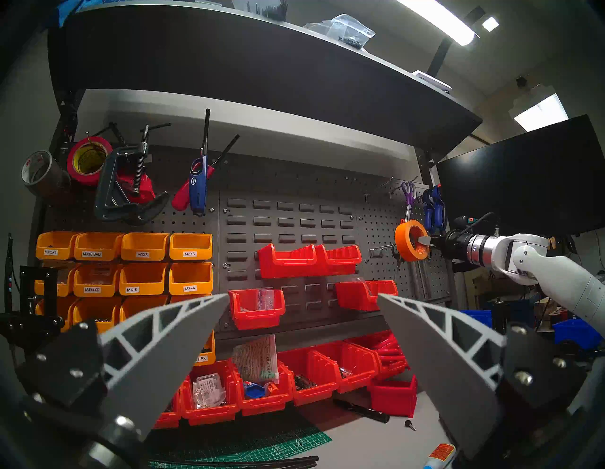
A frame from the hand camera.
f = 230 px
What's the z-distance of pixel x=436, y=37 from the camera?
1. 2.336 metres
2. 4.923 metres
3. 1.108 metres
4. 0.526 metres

3.

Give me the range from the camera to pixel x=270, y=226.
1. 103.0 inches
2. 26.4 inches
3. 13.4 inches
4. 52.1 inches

2.

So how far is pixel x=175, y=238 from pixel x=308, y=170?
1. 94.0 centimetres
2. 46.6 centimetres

2.

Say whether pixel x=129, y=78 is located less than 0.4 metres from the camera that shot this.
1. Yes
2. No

2.

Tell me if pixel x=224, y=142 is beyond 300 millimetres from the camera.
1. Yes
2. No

1.

